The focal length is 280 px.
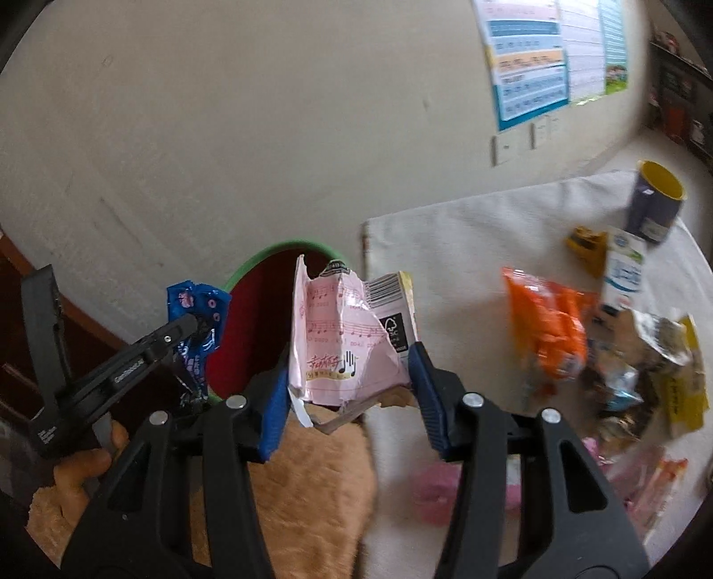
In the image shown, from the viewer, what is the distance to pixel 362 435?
0.699 ft

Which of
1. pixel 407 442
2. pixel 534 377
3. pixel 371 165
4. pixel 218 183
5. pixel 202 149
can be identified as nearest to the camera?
pixel 534 377

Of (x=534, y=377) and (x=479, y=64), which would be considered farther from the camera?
(x=479, y=64)

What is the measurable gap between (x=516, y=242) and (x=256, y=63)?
17.20 inches

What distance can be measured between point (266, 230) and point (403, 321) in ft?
1.414

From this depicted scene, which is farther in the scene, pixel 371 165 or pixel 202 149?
pixel 371 165

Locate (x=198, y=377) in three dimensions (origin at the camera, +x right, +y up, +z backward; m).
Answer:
(-0.139, -0.087, -0.204)

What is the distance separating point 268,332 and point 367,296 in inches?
14.41

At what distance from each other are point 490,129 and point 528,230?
1.290 feet

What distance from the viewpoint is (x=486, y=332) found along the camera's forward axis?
0.792 ft

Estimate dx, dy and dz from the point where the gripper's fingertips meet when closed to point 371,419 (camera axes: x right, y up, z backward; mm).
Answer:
(13, -91, -97)

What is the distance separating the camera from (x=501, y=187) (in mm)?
659

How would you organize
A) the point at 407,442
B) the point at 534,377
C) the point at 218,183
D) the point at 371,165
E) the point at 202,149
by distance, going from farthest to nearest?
the point at 371,165 → the point at 218,183 → the point at 202,149 → the point at 407,442 → the point at 534,377

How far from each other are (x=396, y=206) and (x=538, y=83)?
1.817 ft

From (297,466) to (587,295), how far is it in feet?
0.990

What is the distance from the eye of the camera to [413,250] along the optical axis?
1.096ft

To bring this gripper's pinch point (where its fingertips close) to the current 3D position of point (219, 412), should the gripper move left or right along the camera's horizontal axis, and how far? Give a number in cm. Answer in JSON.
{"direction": "left", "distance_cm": 4.3}

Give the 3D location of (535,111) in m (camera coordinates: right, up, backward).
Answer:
(0.494, 0.463, -0.519)

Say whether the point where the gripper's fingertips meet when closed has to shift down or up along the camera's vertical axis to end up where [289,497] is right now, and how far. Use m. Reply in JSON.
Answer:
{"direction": "down", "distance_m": 0.109}

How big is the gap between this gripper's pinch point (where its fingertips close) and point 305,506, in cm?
12.0

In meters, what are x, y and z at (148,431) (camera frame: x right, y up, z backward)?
(-0.062, -0.045, -0.054)

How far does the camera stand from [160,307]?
491 millimetres

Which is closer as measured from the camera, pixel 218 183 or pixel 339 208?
pixel 218 183

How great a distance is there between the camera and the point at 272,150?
1.306ft

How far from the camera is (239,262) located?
1.671 ft

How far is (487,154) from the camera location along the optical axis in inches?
22.38

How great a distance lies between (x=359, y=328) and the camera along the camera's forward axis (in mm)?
115
